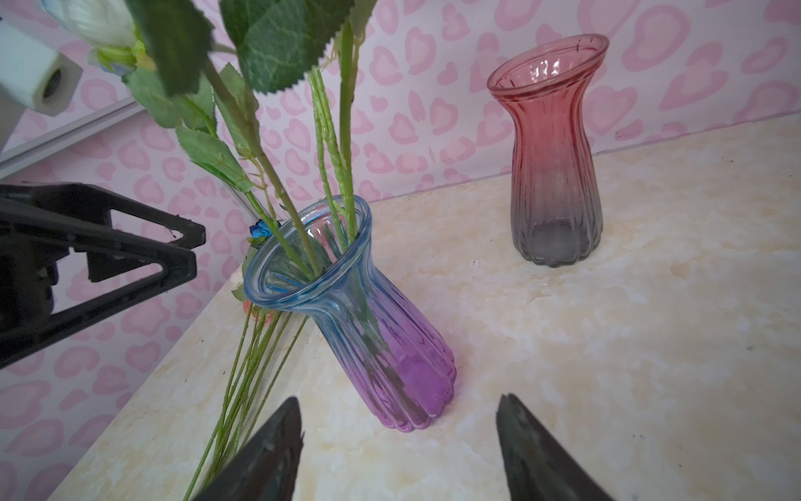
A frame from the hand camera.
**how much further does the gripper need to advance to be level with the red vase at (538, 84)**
20.1 cm ahead.

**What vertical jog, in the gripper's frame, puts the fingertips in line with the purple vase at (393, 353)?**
It's 8.9 cm down.

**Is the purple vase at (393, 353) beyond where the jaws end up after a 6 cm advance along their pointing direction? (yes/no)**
yes

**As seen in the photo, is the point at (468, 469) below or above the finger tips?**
The point at (468, 469) appears below the finger tips in the photo.

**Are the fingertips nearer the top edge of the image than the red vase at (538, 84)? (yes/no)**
No.

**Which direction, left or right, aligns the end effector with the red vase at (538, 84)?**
Right, that's it.

